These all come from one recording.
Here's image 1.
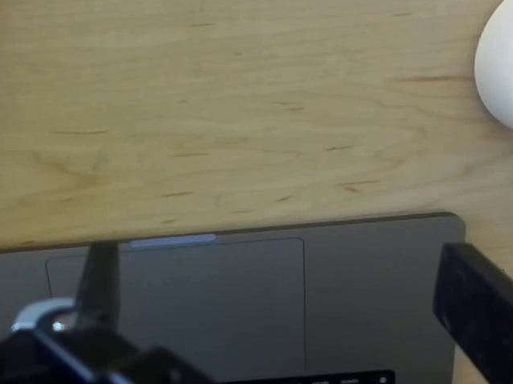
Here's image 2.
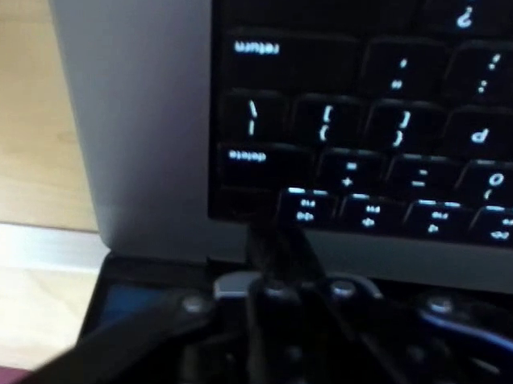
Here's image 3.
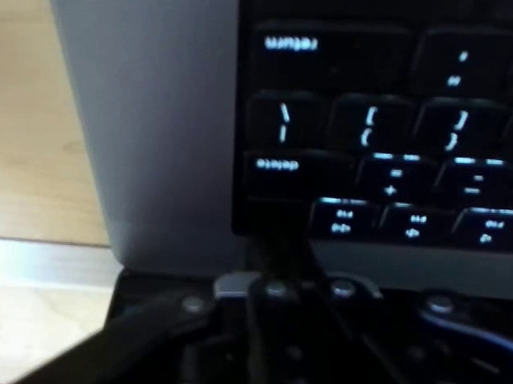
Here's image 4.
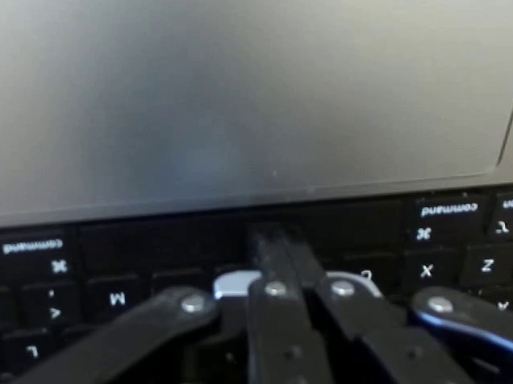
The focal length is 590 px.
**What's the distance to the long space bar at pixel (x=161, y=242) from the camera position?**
About 16.6cm.

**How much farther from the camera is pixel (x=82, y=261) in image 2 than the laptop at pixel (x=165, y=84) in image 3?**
8.6cm.

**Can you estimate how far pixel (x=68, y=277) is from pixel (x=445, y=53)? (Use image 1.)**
About 26.0cm.

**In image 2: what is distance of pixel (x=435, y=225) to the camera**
About 19.0cm.

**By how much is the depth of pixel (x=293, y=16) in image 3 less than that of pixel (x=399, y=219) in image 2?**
6.9cm.

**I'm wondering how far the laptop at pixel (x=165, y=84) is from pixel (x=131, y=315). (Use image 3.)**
About 5.3cm.

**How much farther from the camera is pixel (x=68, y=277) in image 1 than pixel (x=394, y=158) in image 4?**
18.9cm.

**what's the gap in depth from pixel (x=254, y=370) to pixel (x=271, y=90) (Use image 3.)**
About 4.0cm.

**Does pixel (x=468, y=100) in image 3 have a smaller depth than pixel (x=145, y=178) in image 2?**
Yes.

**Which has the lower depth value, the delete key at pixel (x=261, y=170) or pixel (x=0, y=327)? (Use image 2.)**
The delete key at pixel (x=261, y=170).

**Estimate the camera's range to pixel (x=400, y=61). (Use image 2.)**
About 14.4cm.

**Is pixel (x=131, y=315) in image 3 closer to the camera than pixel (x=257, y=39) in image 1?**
Yes.

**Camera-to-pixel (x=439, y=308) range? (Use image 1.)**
About 16.9cm.

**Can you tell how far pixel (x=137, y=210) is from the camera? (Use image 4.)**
About 15.9cm.

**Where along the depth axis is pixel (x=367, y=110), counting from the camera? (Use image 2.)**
About 15.7cm.

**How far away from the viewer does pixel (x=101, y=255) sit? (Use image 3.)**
About 20.9cm.

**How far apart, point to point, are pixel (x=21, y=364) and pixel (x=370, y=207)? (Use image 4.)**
About 11.8cm.

